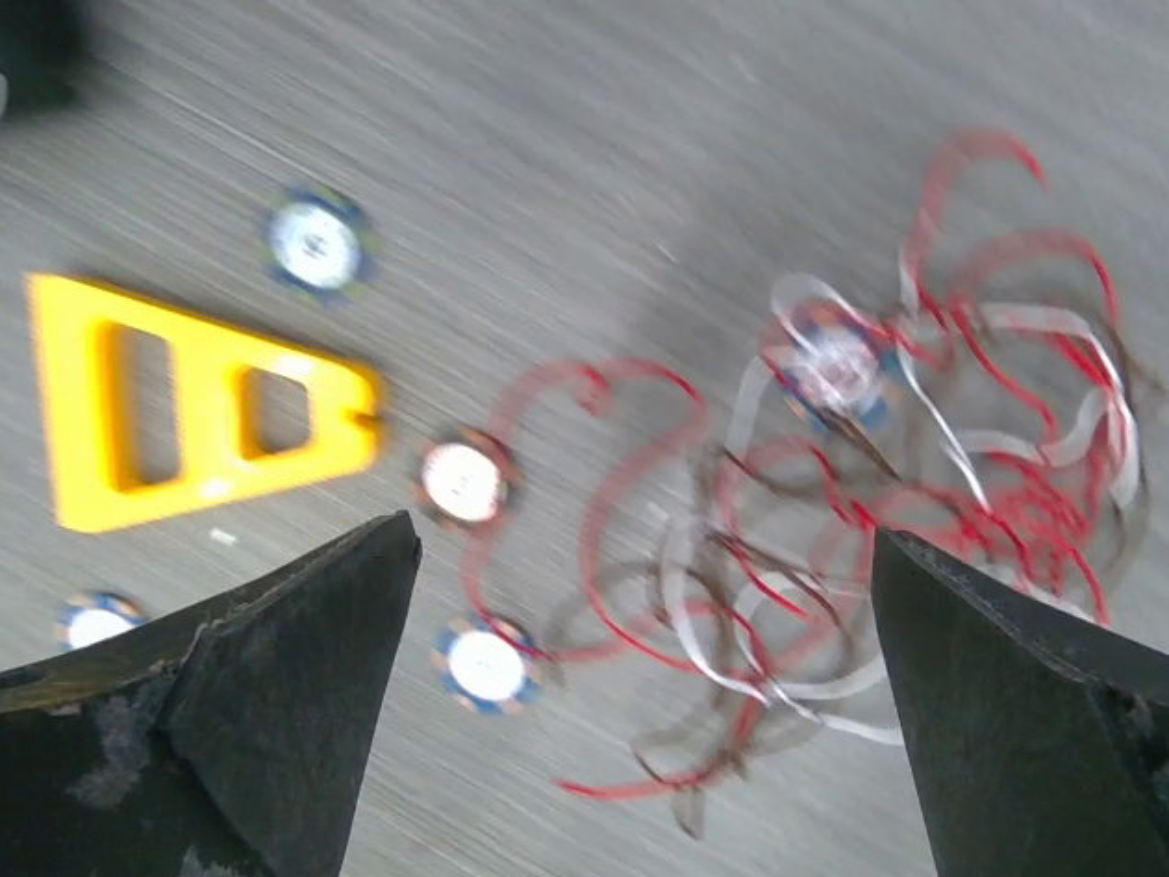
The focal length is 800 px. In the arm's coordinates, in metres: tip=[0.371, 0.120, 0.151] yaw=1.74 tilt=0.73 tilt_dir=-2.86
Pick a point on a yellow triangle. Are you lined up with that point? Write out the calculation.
Yellow triangle: pixel (202, 406)
Going straight down, the gripper lands at: (688, 435)
Offset right in the image ≈ -0.175 m
Offset up in the image ≈ 0.010 m
Image right, in the arm's axes = (cos(yaw), sin(yaw)) = (cos(1.74), sin(1.74)) = (-0.168, 0.986)
Image up, in the arm's axes = (-sin(yaw), cos(yaw)) = (-0.986, -0.168)
Move = offset right × image right + offset up × image up = -0.175 × (-0.168, 0.986) + 0.010 × (-0.986, -0.168) = (0.020, -0.174) m
New position = tip + move = (0.371, 0.120) + (0.020, -0.174) = (0.391, -0.054) m
Distance to move = √(0.020² + (-0.174)²) = 0.175 m
Lined up (within 0.02 m)? 0.175 ≥ 0.02, so no
